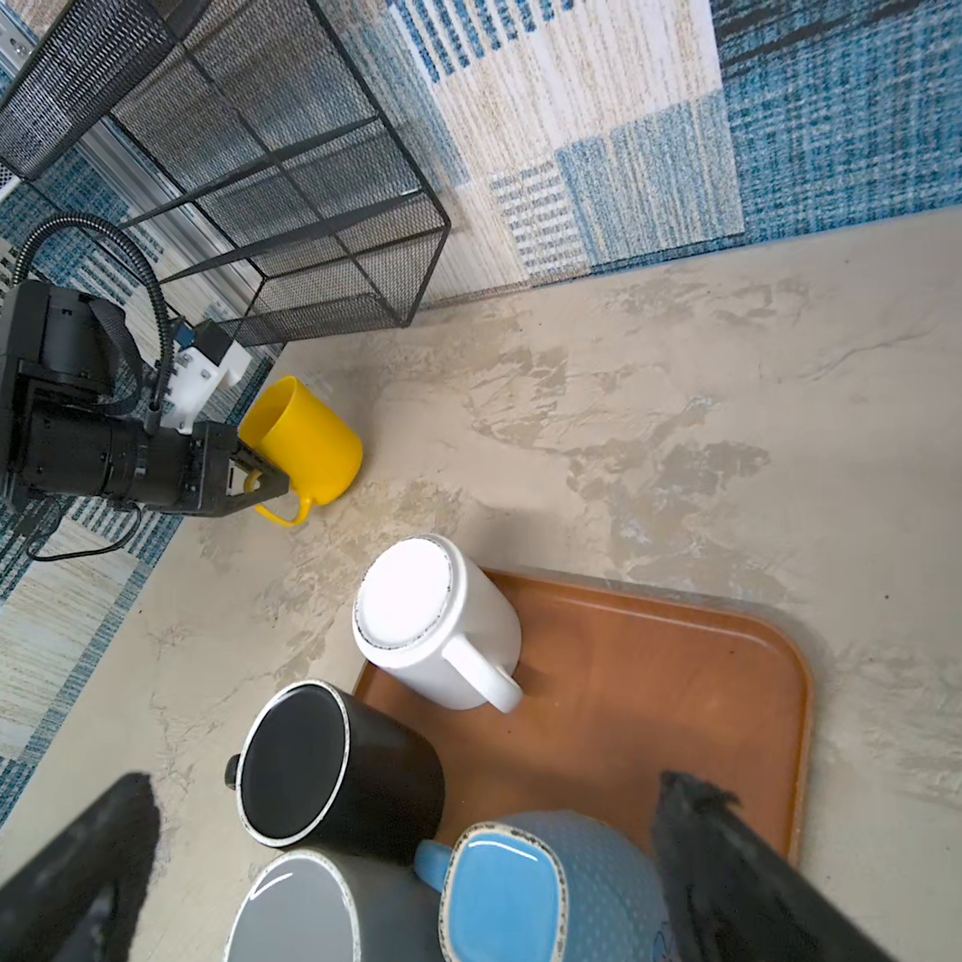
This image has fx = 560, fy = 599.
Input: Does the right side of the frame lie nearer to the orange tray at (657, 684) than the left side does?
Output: Yes.
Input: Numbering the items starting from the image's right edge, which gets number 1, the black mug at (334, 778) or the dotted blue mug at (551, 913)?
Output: The dotted blue mug.
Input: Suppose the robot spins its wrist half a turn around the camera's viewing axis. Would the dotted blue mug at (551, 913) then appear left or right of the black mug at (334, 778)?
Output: Left.
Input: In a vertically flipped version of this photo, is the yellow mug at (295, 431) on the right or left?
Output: Left.
